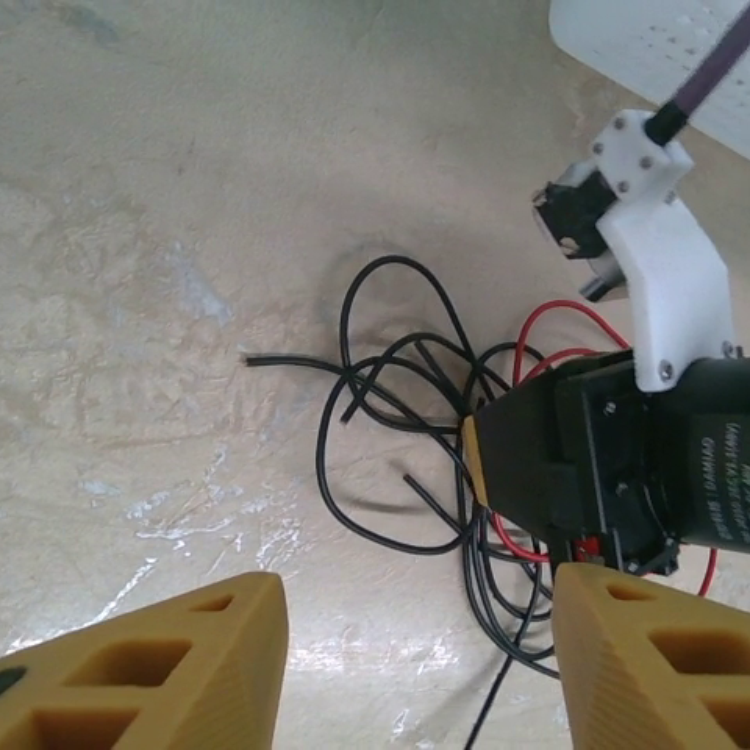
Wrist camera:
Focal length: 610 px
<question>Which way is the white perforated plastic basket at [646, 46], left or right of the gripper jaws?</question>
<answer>right</answer>
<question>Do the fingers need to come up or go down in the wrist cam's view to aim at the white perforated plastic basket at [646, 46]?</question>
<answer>up</answer>
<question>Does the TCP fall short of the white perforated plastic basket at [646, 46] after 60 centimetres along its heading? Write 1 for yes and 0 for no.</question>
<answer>0</answer>
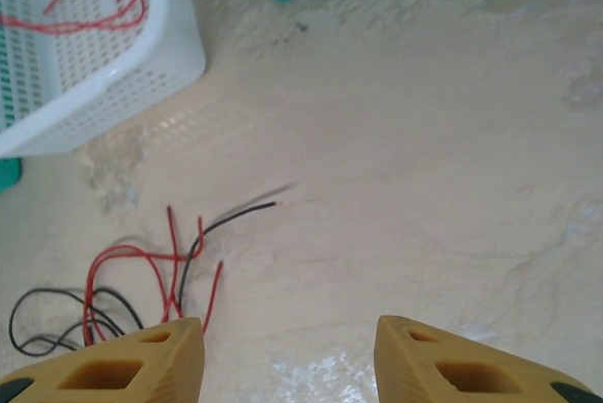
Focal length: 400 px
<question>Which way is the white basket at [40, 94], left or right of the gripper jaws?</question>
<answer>left</answer>
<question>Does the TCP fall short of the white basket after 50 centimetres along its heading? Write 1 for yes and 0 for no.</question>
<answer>0</answer>
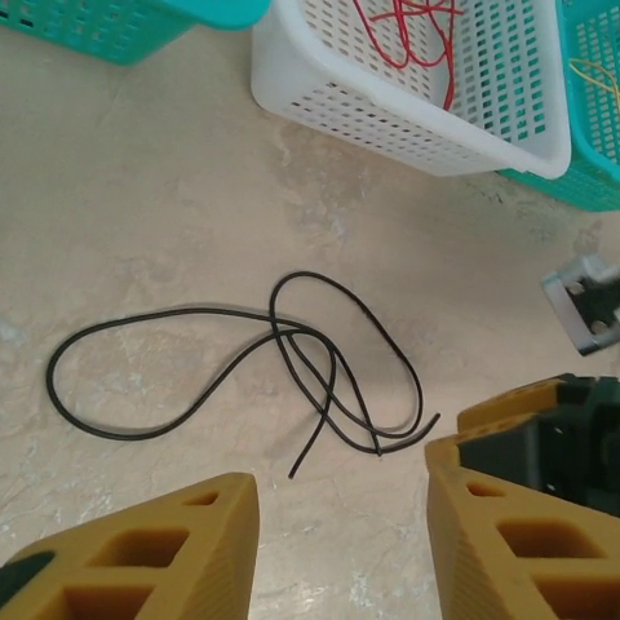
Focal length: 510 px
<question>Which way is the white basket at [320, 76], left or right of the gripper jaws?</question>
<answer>left</answer>
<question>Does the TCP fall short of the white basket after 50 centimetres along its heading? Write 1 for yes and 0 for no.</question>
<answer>0</answer>
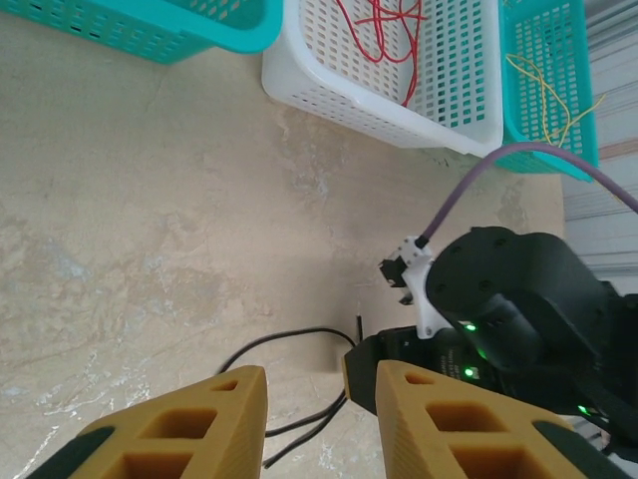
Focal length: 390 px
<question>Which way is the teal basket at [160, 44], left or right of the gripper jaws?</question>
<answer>left</answer>
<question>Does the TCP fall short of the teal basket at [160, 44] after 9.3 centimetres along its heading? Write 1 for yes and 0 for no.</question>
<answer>1</answer>
